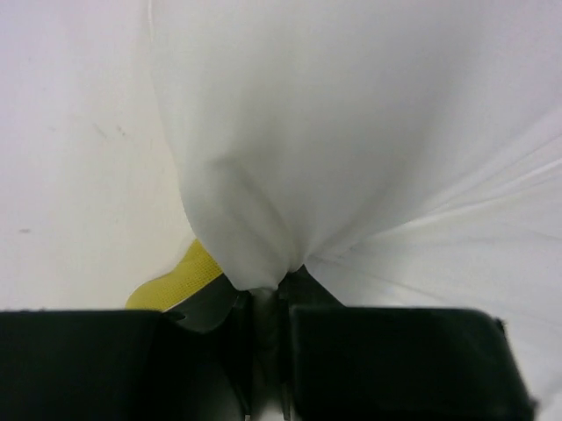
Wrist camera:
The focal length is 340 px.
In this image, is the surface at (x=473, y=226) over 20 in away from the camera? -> No
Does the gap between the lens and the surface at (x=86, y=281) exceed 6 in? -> Yes
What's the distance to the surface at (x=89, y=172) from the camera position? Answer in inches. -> 10
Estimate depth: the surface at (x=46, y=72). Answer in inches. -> 9
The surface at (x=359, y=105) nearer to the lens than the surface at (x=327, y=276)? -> Yes
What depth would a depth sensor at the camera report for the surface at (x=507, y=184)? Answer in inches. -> 8
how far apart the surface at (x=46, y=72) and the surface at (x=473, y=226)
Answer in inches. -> 11
